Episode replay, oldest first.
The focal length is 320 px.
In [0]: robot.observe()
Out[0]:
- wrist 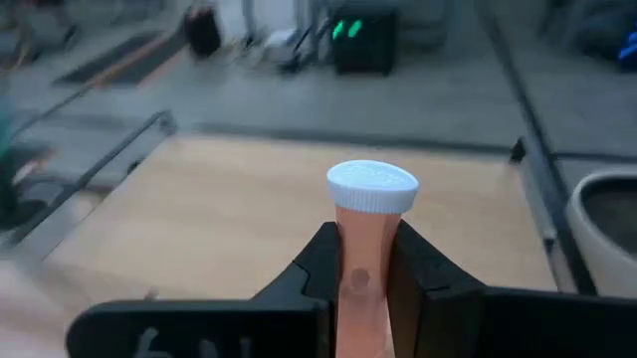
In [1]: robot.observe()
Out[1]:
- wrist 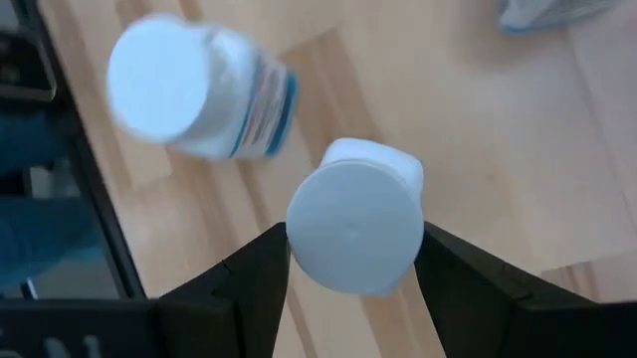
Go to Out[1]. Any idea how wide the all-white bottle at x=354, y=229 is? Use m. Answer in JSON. {"estimate_m": 0.037}
